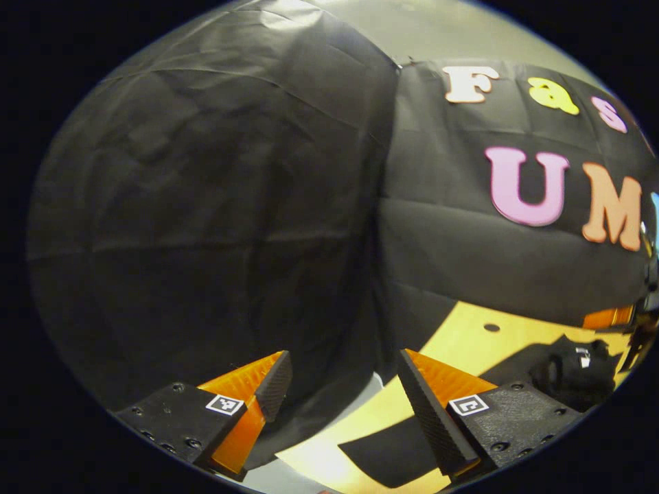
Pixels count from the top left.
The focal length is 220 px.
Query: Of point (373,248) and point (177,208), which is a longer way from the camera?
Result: Given point (373,248) and point (177,208), the farther one from the lens is point (373,248).
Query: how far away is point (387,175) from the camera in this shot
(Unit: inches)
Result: Measured from the camera, point (387,175) is 31.1 in away.
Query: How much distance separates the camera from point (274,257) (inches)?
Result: As far as I can tell, point (274,257) is 17.2 in from the camera.
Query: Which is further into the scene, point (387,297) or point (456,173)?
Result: Comparing how far point (387,297) and point (456,173) are from the camera, the farther is point (387,297).
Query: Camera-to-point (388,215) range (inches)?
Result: Looking through the camera, point (388,215) is about 30.8 in away.
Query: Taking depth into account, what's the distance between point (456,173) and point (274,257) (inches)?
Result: Measured in 3D, the distance from point (456,173) to point (274,257) is 25.2 in.
